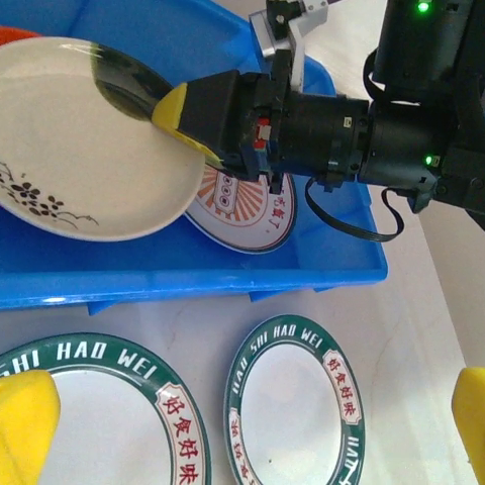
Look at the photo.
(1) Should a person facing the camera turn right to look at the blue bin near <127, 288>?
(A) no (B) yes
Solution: (B)
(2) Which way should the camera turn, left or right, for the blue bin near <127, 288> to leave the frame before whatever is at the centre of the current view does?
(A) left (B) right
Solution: (B)
